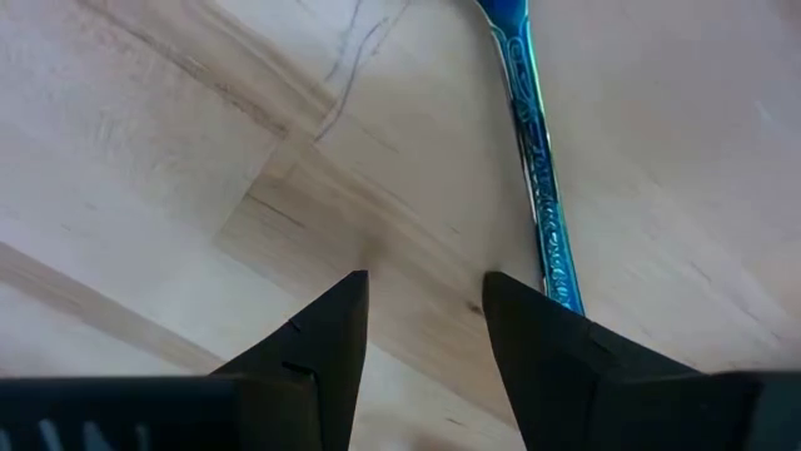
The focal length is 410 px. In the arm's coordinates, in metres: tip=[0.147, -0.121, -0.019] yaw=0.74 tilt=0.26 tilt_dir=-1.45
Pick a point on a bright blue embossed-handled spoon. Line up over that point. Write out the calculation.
Bright blue embossed-handled spoon: at (537, 164)
Going straight down, the gripper lands at: (437, 293)
Gap right in the image ≈ 0.019 m
Gap up in the image ≈ 0.041 m
Image right, in the arm's axes = (cos(yaw), sin(yaw)) = (cos(0.74), sin(0.74)) = (0.738, 0.674)
Image up, in the arm's axes = (-sin(yaw), cos(yaw)) = (-0.674, 0.738)
Move = gap right × image right + gap up × image up = 0.019 × (0.738, 0.674) + 0.041 × (-0.674, 0.738) = (-0.014, 0.043) m
New position = tip + move = (0.147, -0.121) + (-0.014, 0.043) = (0.133, -0.078) m
Distance to move = √((-0.014)² + 0.043²) = 0.045 m
Lined up already (within 0.02 m)? 0.045 ≥ 0.02, so no
